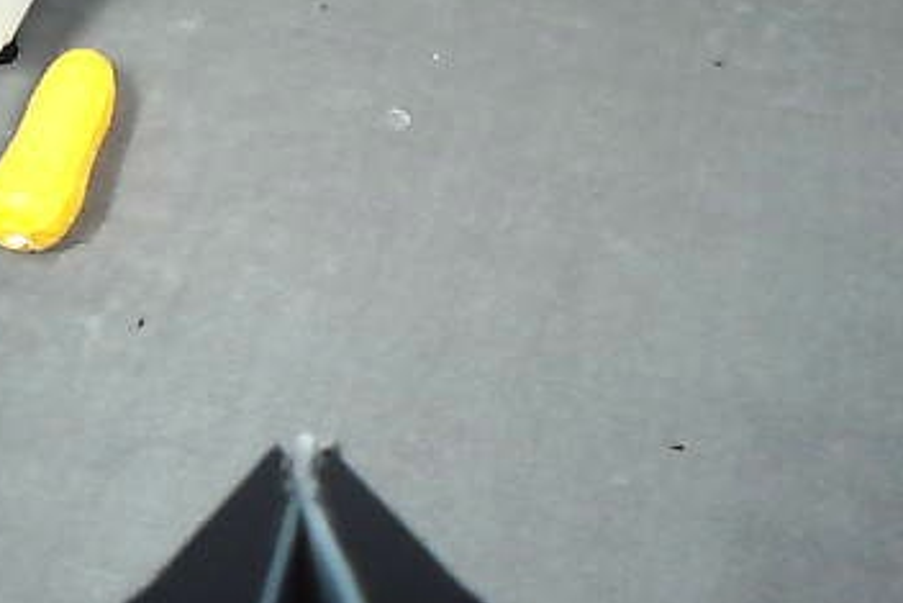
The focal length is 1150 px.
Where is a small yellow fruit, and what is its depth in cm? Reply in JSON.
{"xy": [29, 201], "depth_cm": 54.5}
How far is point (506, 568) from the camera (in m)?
0.467
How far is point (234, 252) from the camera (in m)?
0.566
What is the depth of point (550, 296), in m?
0.545
